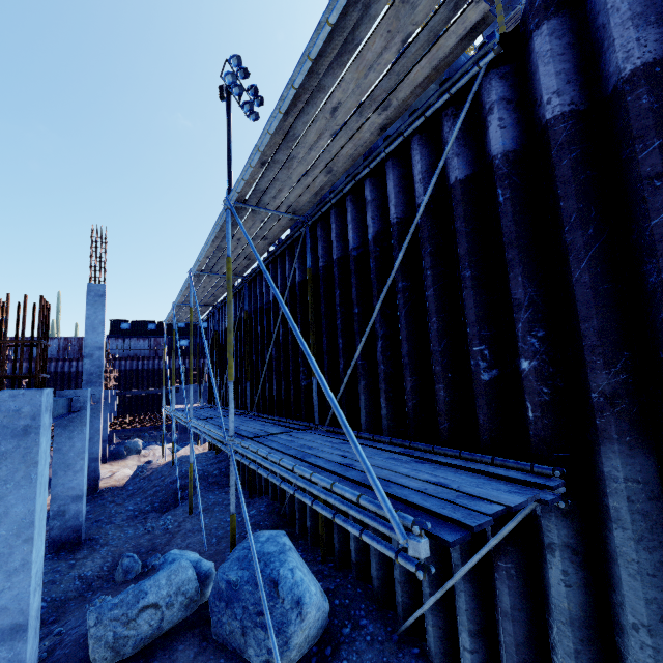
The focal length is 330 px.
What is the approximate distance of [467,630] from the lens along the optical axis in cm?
335

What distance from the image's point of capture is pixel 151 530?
7.71m

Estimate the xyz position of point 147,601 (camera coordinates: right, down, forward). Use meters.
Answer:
(-2.26, 3.32, 4.08)

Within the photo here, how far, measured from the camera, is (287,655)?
361 centimetres

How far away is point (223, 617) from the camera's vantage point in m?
4.07

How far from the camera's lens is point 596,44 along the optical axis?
263 centimetres

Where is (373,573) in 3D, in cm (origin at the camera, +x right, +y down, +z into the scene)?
(59, 339, 464)

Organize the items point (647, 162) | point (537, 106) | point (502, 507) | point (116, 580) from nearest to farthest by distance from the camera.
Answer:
1. point (502, 507)
2. point (647, 162)
3. point (537, 106)
4. point (116, 580)

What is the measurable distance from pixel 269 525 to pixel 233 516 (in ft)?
7.98

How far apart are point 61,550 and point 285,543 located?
628 centimetres

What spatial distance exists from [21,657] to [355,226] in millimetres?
6486

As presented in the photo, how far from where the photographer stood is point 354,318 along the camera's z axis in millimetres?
5164

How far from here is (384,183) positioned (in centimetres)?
484

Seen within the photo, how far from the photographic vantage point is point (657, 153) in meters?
2.21

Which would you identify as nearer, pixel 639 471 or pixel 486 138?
pixel 639 471

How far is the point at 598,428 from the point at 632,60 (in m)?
2.63

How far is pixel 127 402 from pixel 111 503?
2647 cm

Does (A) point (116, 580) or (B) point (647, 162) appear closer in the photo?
(B) point (647, 162)

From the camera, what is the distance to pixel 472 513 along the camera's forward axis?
6.51 ft

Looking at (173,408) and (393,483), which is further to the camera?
(173,408)

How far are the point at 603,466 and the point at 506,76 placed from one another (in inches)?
141

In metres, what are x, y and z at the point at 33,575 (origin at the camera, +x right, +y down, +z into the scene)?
(-3.27, 2.68, 3.64)

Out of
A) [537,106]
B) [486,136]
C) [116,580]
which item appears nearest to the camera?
[537,106]
